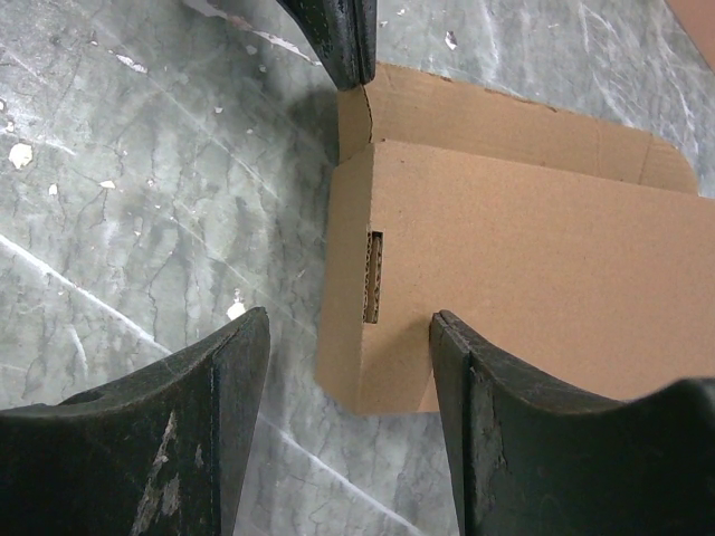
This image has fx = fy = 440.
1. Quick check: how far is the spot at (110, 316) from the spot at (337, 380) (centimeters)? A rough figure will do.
9 cm
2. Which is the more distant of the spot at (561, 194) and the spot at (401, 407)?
The spot at (561, 194)
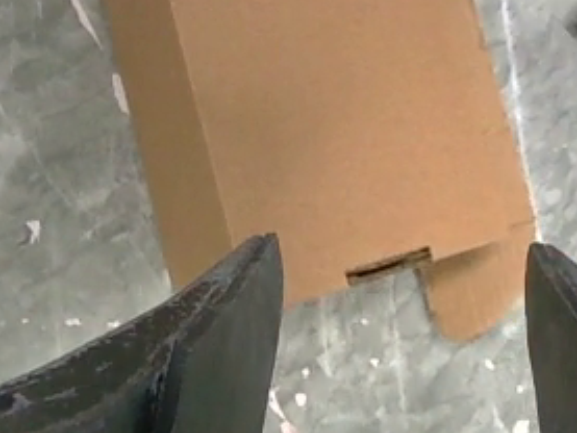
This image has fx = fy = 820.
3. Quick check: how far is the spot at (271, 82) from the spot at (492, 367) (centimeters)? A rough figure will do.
15 cm
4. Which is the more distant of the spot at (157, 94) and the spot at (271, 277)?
The spot at (157, 94)
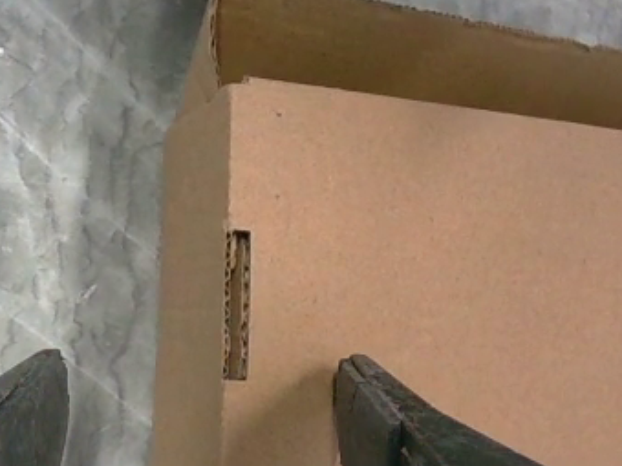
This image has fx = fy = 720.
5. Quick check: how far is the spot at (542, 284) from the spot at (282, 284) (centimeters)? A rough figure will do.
7 cm
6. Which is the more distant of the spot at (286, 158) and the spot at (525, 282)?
The spot at (525, 282)
